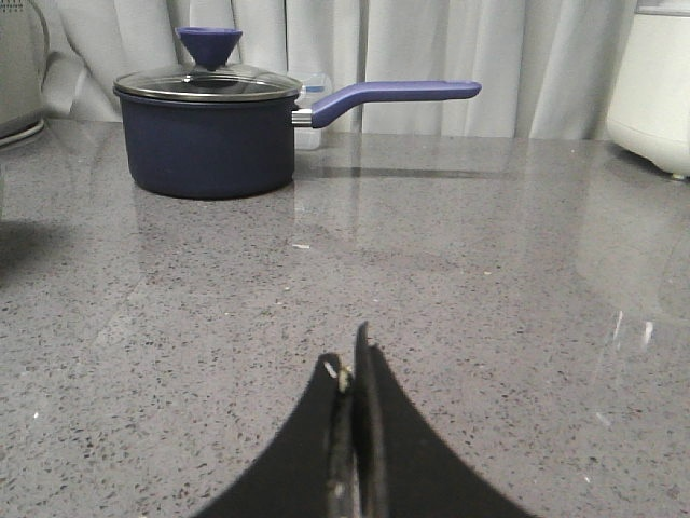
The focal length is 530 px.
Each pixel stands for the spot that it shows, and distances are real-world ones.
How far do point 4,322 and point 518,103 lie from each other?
63.3cm

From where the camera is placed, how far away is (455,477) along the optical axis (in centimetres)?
6.9

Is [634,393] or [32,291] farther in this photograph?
[32,291]

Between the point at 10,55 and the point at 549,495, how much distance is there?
2.178ft

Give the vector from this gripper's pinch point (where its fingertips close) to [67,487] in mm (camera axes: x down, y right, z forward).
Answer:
(54, -101, 73)

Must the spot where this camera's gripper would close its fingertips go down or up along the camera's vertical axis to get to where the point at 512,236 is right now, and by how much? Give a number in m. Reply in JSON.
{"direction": "up", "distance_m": 0.040}

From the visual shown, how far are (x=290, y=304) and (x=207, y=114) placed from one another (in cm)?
20.7

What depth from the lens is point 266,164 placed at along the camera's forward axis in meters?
0.475

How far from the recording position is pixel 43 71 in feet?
2.417

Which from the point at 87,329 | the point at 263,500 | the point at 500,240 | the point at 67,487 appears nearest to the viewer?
the point at 263,500

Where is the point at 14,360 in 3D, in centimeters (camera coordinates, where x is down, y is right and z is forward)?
(5.4, -16.1, 25.6)

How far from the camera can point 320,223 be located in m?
0.423

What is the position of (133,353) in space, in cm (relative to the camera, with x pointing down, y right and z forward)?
(5.2, -10.7, 26.3)

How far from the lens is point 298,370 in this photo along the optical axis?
25.2 centimetres

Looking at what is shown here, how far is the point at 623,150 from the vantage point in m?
0.657

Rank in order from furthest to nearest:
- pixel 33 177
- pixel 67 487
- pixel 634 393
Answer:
pixel 33 177 → pixel 634 393 → pixel 67 487

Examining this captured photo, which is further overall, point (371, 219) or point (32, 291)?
point (371, 219)

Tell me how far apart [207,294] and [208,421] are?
4.28 inches

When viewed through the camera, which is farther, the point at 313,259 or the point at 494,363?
the point at 313,259

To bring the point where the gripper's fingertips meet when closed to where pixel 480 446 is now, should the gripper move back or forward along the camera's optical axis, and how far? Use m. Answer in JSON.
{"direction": "forward", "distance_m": 0.094}

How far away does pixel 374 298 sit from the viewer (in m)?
0.315

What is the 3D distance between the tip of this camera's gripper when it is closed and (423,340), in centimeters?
16.4

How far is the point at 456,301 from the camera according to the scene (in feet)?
1.030

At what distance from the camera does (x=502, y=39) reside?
0.663 metres

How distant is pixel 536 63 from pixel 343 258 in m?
0.474

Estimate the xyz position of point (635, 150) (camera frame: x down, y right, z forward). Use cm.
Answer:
(-10.8, 31.8, 59.1)

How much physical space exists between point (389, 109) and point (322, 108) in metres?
0.250
